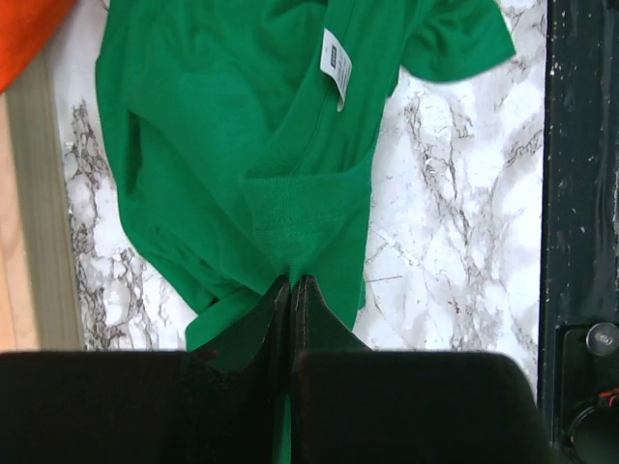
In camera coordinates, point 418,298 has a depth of 32.8 centimetres.
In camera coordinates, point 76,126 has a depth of 30.1 centimetres.
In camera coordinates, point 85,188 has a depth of 30.7 centimetres.
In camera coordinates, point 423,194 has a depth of 31.7 centimetres.
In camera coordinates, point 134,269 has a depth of 31.6 centimetres.
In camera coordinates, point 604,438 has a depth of 30.5 centimetres.
